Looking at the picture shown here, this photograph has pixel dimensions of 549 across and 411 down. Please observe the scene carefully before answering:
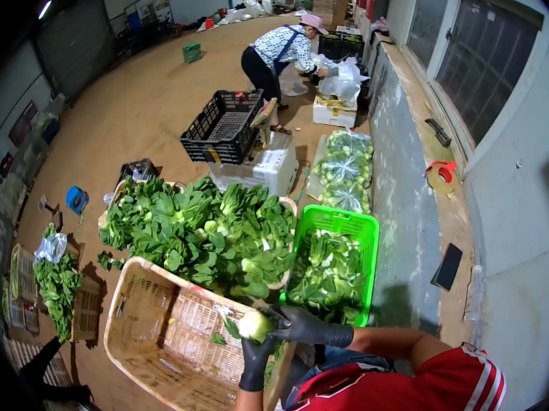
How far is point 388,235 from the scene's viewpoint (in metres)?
1.101

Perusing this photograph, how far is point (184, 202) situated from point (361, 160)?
1328 mm

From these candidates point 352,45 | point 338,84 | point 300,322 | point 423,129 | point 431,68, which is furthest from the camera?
point 352,45

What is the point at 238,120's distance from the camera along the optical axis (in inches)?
62.61

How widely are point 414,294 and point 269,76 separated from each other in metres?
1.972

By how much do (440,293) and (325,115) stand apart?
1.950 meters

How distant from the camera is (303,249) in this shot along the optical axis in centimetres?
129.2

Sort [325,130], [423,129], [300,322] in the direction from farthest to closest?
[325,130]
[423,129]
[300,322]

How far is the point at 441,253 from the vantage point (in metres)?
0.551

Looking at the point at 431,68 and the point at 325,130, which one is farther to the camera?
the point at 325,130

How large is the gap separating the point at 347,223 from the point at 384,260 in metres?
0.350

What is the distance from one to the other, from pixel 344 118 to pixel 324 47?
1.996 metres

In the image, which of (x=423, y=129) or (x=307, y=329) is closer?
(x=307, y=329)

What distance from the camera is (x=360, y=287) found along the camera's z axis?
1.089 m

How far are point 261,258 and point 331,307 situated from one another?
1.701ft

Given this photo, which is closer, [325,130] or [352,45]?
[325,130]

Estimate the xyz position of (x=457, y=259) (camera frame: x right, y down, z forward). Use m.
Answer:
(0.641, 0.192, 0.515)

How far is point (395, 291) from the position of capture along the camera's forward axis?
0.827 meters

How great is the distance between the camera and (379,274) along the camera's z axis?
3.624 feet

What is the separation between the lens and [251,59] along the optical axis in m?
1.639

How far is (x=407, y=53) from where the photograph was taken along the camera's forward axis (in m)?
1.294

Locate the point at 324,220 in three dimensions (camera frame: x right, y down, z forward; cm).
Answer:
(32.4, 9.9, 134.5)

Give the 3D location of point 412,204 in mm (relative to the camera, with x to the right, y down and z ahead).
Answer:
(654, -4, 846)
